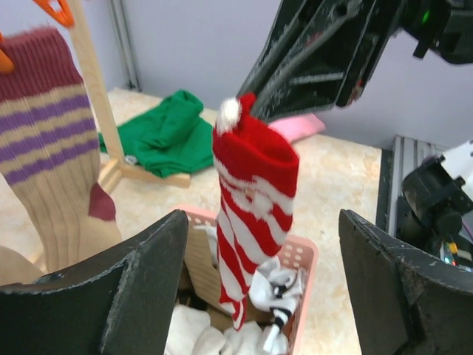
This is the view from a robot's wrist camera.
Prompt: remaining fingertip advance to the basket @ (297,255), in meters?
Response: Around 0.117 meters to go.

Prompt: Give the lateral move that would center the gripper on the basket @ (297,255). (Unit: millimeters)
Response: Approximately 47 millimeters to the right.

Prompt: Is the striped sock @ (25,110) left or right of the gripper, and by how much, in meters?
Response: Roughly 0.172 meters to the left for the striped sock @ (25,110).

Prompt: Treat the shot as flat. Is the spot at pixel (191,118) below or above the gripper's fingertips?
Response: The spot at pixel (191,118) appears above the gripper's fingertips in the shot.

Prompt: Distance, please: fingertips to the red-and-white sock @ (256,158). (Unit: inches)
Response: Approximately 1.1 inches.

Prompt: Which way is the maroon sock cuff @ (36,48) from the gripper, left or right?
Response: left

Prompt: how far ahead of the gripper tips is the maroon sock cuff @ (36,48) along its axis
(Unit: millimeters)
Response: 121 millimeters along the approach axis.

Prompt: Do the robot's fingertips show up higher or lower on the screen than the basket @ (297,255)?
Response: In the photo, the robot's fingertips appear higher than the basket @ (297,255).

